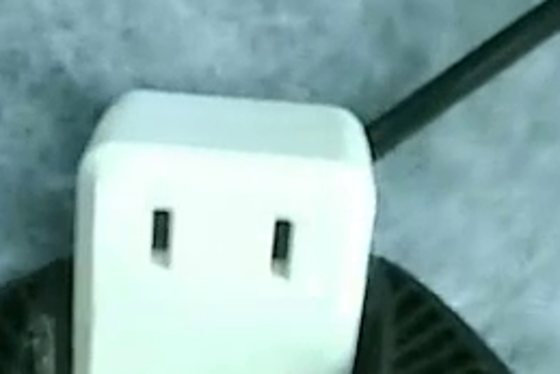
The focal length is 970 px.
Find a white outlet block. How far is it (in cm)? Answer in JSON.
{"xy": [221, 314], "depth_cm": 10.2}
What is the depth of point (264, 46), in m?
0.11
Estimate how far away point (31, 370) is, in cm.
10.4
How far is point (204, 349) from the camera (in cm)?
10.4
